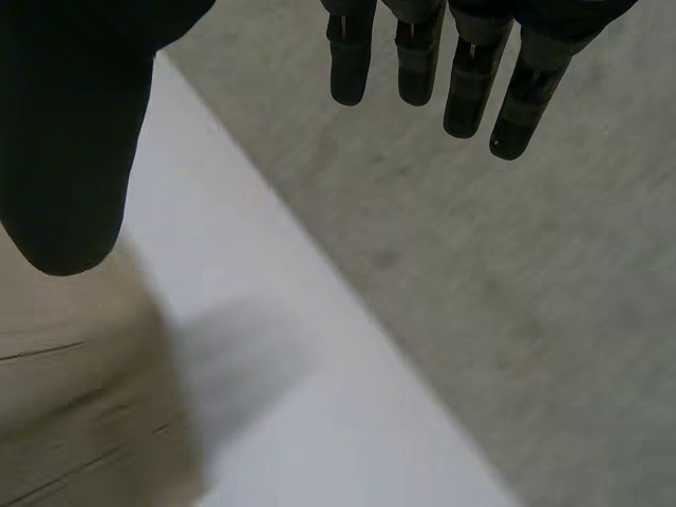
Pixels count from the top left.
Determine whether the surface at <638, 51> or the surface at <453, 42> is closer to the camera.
The surface at <638, 51>.
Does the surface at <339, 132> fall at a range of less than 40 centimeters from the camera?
No.
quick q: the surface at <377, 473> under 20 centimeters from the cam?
No.
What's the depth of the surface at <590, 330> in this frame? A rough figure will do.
49 centimeters.
